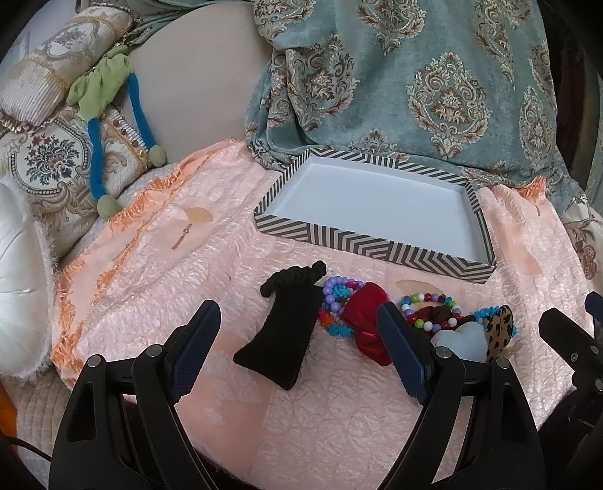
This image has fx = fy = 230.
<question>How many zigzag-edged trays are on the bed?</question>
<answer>One</answer>
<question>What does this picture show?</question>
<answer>Robot grippers face a peach-coloured bedspread holding an empty zigzag-edged tray, a black pouch, colourful beaded bands and a shiny red item, with cushions and a teal patterned fabric behind.</answer>
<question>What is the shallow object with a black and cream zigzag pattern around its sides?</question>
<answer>An open box or tray</answer>
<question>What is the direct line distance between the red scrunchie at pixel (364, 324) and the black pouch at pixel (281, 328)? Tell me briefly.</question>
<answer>I get 0.072 meters.</answer>
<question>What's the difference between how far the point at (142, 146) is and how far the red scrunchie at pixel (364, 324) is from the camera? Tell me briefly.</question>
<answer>Roughly 0.386 meters.</answer>
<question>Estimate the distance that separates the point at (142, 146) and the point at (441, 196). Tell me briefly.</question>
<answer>Somewhere around 0.827 meters.</answer>
